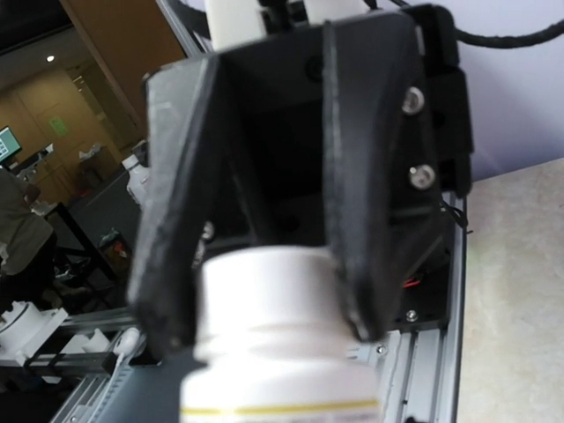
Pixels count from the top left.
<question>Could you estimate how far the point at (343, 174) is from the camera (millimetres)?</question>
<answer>74 millimetres</answer>
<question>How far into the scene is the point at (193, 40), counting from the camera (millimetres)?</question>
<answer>662 millimetres</answer>
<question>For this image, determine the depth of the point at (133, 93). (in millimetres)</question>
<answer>1505 millimetres</answer>
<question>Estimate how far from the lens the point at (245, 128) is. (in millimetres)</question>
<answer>130 millimetres</answer>
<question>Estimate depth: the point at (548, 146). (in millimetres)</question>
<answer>588 millimetres</answer>
